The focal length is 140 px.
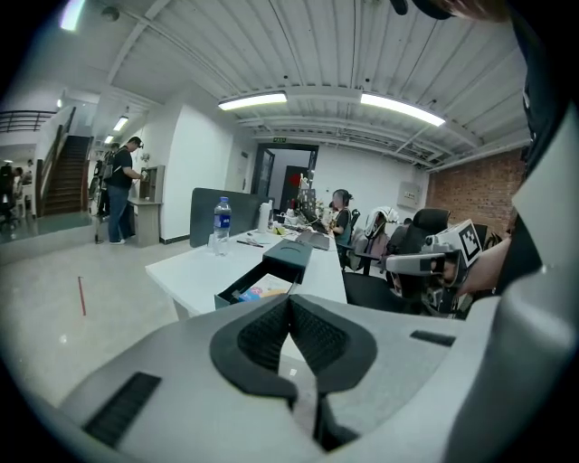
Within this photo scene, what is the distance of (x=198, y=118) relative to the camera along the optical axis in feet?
5.82

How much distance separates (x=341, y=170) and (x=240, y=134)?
288.1cm

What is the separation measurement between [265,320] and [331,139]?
403.2 centimetres

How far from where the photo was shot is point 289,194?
4353 mm

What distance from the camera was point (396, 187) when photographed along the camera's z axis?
3.15 meters

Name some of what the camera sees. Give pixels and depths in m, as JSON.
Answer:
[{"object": "container", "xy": [289, 257], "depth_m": 0.463}, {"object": "package", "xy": [255, 293], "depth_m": 0.312}]

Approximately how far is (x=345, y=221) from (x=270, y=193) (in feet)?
11.62

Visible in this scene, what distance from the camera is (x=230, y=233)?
0.70m

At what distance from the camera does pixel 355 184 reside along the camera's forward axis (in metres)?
3.46

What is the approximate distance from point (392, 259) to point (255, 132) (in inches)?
176.49

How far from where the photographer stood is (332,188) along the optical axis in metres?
3.65

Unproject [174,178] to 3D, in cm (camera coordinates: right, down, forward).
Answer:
(-191.7, -85.8, 179.4)

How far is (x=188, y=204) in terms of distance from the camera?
87.51 inches

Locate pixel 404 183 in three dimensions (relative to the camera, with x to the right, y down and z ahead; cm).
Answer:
(324.0, -132.3, 305.8)

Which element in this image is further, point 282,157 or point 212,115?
point 282,157

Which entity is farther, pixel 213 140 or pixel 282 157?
pixel 282 157

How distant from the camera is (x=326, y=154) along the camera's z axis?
3549 mm

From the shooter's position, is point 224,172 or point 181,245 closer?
point 181,245
